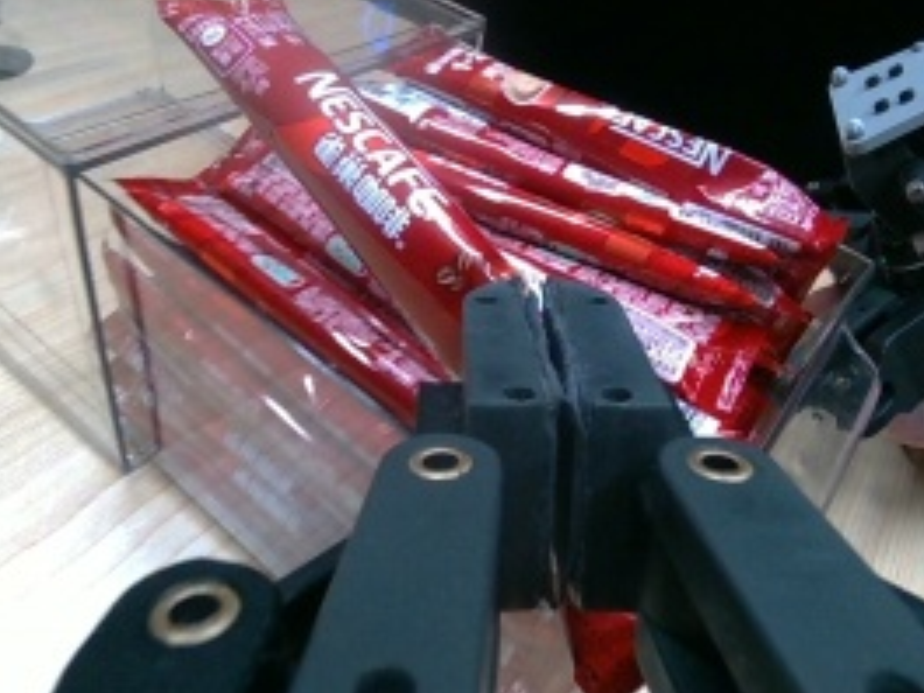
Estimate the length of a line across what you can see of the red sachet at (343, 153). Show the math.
True size ≈ 2.0 cm
Edge pixels: (306, 186), (381, 122)
Size in pixels = √((381 - 306)² + (186 - 122)²) = 99 px
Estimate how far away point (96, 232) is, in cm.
17.4
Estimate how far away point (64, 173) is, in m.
0.161
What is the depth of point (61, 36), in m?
0.335
